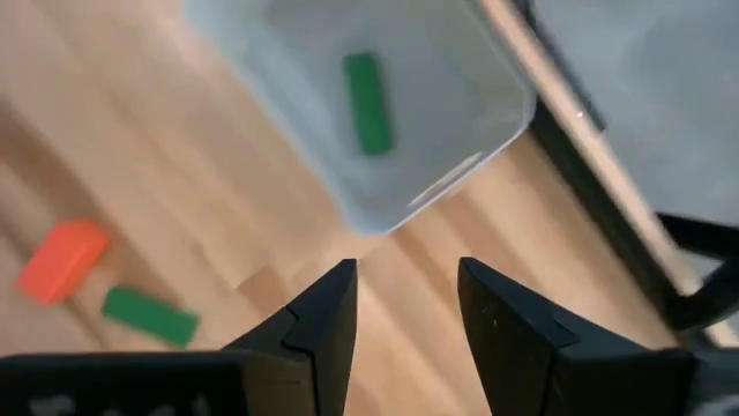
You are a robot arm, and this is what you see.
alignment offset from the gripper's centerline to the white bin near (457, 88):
Right: 0.05m / up: 0.04m
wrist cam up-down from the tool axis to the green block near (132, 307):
Down: 0.14m
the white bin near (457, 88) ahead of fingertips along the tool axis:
0.22m
